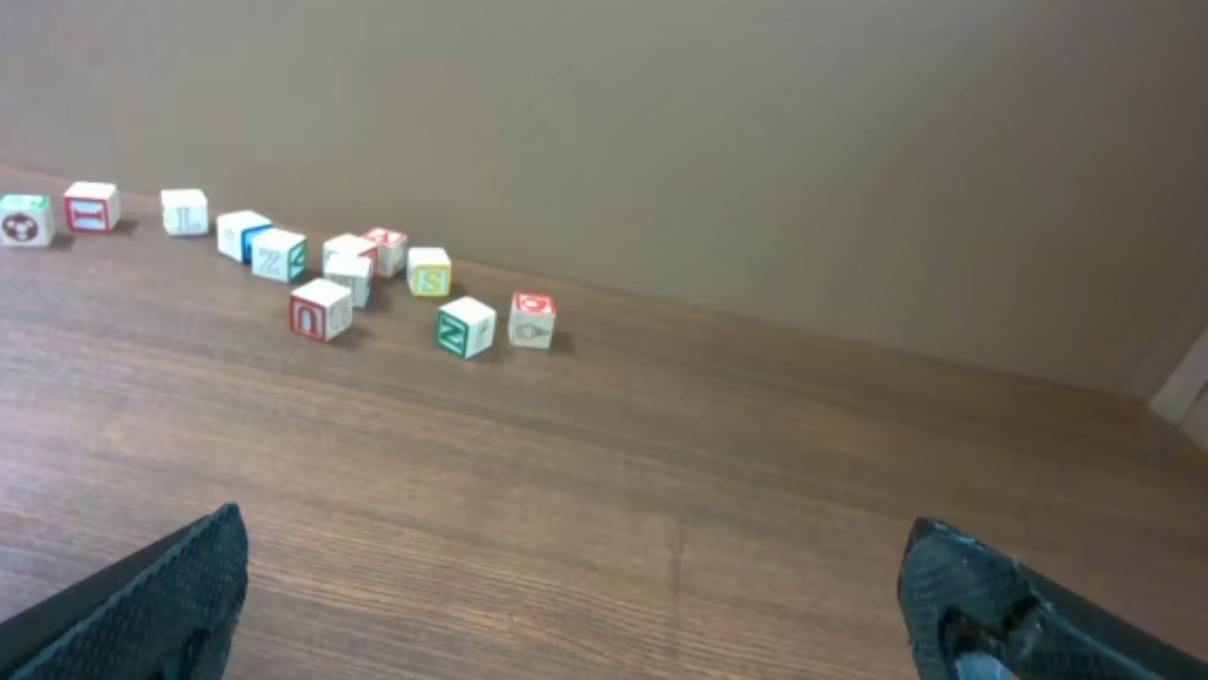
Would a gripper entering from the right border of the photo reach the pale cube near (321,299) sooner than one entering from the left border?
no
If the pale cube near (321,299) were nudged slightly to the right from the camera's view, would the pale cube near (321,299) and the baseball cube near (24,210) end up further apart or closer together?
further apart
